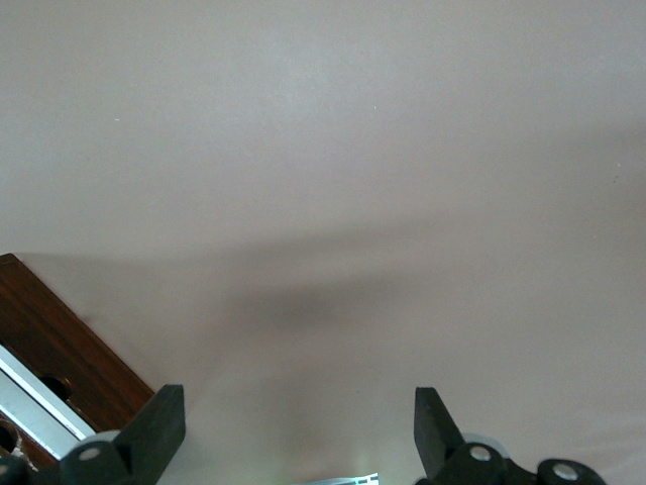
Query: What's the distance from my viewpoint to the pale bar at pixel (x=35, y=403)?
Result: I'd estimate 42.4 cm.
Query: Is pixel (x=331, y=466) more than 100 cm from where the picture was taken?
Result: no
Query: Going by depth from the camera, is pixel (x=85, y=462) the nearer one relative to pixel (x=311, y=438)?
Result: yes
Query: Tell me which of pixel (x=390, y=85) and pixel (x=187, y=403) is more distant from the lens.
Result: Pixel (x=187, y=403) is the farther one.
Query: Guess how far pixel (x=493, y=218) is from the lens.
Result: The camera is 54.8 cm from pixel (x=493, y=218).
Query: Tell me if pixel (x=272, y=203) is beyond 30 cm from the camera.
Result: yes
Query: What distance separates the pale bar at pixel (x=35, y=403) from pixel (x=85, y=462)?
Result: roughly 43.2 cm
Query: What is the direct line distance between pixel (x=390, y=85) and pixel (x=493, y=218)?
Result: The distance is about 23.2 cm.
